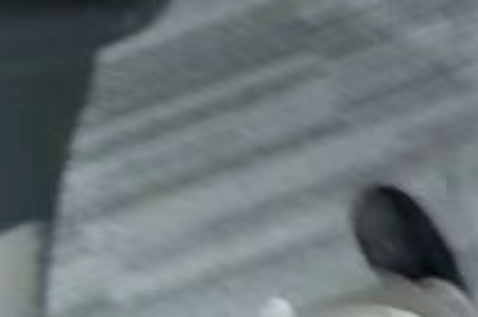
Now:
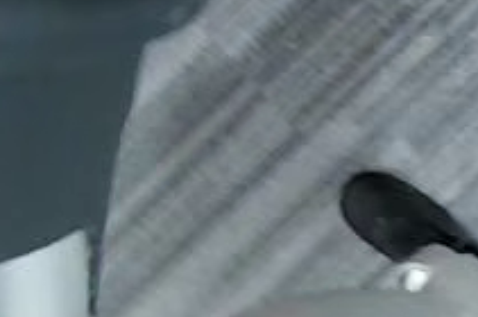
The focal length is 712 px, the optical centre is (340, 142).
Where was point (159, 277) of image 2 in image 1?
[144, 201]
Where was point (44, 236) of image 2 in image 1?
on the gripper
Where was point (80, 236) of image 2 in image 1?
on the gripper
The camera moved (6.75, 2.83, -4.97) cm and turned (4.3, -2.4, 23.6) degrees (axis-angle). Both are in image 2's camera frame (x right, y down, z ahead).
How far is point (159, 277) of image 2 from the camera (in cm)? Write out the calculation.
Same point in image 1: (144, 201)
Lens distortion: small
Without the rotation = (144, 201) rotated by (-4.3, 2.4, -23.6) degrees = (223, 321)
Shift in x = 223 - 159 = 64 px
Pixels from centre = 223 - 340 = -117 px
Depth = (focal length × move right - pixels from centre × move ahead) / shift = (712 × 6.75 - (-117) × (-4.97)) / 64 = (4806 - 581.49) / 64 = 4224.51 / 64 = 66.0 cm
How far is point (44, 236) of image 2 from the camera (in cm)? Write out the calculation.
Same point in image 1: it moves with the camera, so can't triangulate
Depth ≈ 6.5 cm
